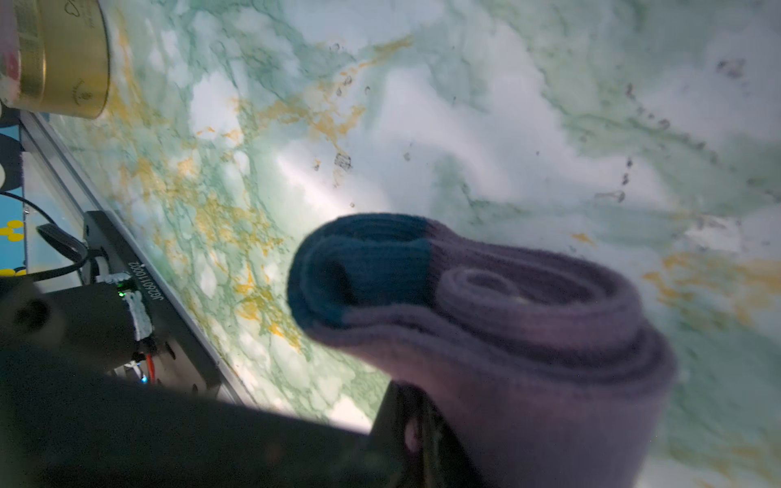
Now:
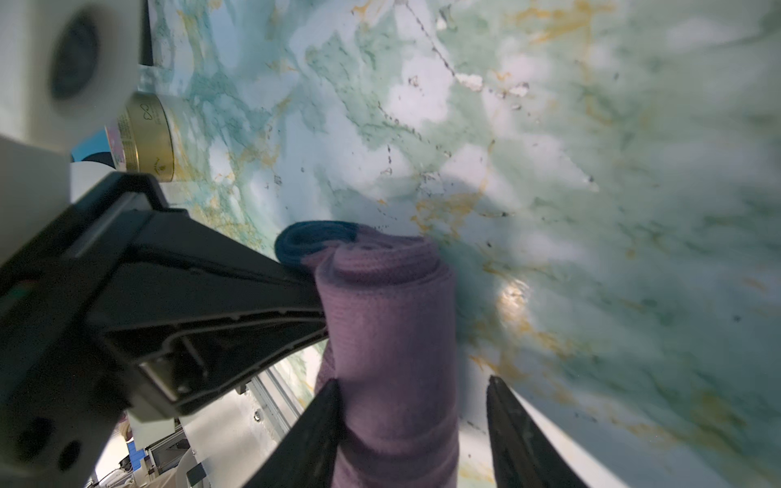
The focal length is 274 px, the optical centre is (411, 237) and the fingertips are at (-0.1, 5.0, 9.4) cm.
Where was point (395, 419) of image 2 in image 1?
out of view
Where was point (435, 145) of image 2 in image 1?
[746, 178]
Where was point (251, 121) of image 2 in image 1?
[306, 62]
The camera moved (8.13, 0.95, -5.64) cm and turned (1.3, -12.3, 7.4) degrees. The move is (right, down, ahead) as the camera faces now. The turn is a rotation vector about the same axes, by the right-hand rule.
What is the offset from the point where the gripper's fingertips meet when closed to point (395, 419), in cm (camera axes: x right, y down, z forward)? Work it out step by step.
Match in image 1: out of view, so can't triangulate
Estimated depth ≈ 8.3 cm
Right of the camera ≈ -0.5 cm
Down from the camera ≈ 5.2 cm
From the fingertips = (right, down, depth) - fingertips = (-0.5, 5.2, 8.3) - (-0.1, 5.0, 9.4) = (-0.4, 0.2, -1.1) cm
Is that point where the fingertips would close? yes
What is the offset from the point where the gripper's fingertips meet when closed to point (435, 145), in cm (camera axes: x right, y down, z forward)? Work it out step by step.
Match in image 1: (746, 178)
Lens distortion: small
With the camera's turn undone = (746, 178) rotated by (-1.3, 12.3, -7.4) degrees = (928, 100)
Parallax in x = 928 - 435 = 493 px
Pixels from centre = 928 - 411 = 517 px
Depth = (focal length * move right - pixels from centre * move ahead) / parallax = (274 * 8.13 - 517 * (-5.64)) / 493 = (2227.62 - (-2915.88)) / 493 = 5143.5 / 493 = 10.4 cm
Right of the camera ≈ 0.9 cm
Down from the camera ≈ -3.3 cm
From the fingertips = (right, down, depth) - fingertips = (0.9, -3.3, 10.4) - (-0.1, 5.0, 9.4) = (1.0, -8.3, 1.0) cm
Is that point where the fingertips would close? no
